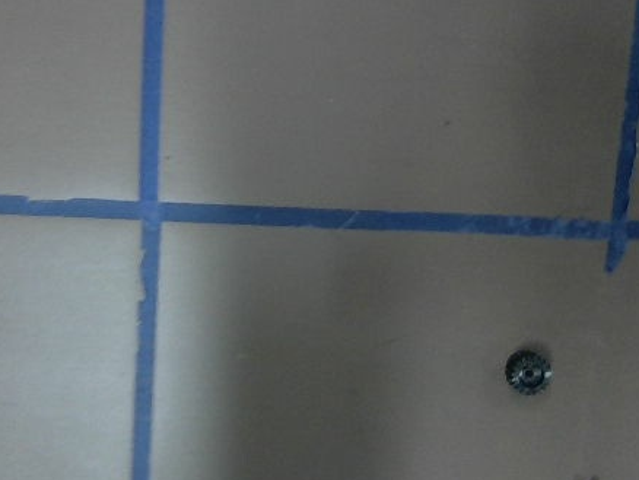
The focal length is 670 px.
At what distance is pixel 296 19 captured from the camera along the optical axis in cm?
30.0

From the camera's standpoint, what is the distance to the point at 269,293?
0.31 metres

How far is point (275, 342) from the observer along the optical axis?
314mm

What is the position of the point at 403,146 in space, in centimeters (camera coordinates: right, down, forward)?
(3.8, -4.2, 30.8)

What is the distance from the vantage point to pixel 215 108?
0.30 m

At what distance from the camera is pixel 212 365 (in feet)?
1.03

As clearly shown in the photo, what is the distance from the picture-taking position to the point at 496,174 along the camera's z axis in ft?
1.02

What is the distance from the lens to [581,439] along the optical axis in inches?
12.84

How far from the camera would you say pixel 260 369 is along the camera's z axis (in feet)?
1.03

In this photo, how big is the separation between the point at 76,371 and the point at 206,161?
0.382 feet

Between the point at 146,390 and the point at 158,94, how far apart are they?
13.7 centimetres

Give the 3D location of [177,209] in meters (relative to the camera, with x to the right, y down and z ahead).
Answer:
(-0.065, -0.014, 0.305)

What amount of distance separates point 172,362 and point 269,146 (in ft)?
0.36

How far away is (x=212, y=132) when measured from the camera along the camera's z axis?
0.30 meters

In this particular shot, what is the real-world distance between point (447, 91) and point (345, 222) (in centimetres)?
7.4

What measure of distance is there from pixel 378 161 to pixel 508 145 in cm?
5.9

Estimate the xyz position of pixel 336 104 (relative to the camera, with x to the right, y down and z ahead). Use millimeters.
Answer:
(7, -60, 305)

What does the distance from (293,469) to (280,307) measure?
0.261 feet
